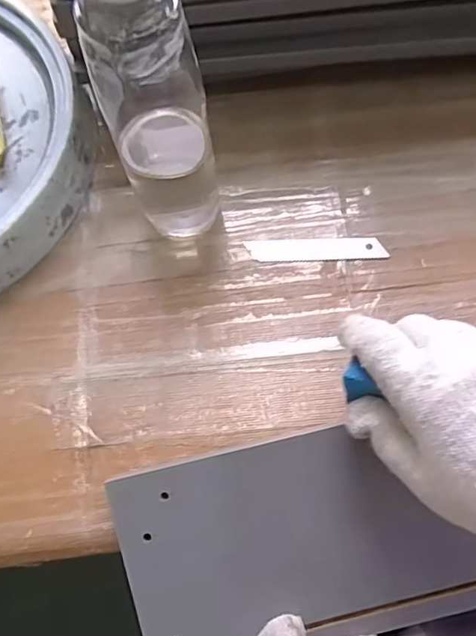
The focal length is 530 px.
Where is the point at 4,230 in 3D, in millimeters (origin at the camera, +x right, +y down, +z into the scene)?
(-149, -55, 362)

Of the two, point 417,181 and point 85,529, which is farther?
point 417,181

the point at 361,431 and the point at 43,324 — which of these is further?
the point at 43,324

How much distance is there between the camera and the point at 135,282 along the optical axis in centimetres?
38.6

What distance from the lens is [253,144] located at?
1.382 feet

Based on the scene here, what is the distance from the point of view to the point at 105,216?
0.410 meters

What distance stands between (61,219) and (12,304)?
0.069m

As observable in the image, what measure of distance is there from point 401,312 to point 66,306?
23.2 cm

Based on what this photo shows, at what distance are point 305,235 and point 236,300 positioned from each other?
0.072 meters

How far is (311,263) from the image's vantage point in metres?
0.380

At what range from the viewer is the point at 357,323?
0.884ft

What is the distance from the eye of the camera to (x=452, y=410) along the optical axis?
21.2 cm

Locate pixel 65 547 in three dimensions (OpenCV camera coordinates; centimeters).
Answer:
(-10.3, 13.8, 31.4)

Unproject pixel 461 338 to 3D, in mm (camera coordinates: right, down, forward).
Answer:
(107, 10, 245)

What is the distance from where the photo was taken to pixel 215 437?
331mm

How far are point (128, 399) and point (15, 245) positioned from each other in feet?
0.422

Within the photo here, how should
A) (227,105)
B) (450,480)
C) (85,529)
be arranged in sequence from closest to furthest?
(450,480)
(85,529)
(227,105)

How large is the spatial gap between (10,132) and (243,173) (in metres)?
0.171

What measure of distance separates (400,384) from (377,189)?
215mm

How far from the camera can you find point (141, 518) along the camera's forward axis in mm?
302

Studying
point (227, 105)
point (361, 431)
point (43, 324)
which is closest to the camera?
point (361, 431)

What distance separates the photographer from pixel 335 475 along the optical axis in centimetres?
31.8

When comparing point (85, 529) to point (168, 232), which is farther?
point (168, 232)
